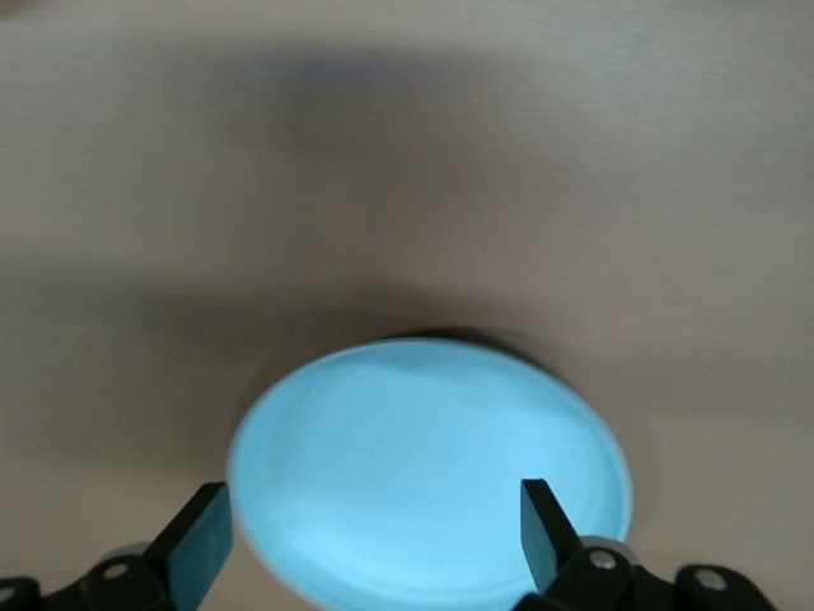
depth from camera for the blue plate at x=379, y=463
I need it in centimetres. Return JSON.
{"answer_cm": 26.3}
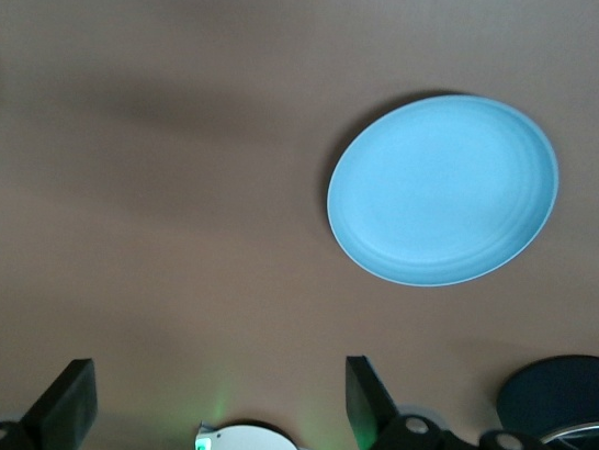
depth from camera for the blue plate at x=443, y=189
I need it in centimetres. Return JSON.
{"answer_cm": 40.8}
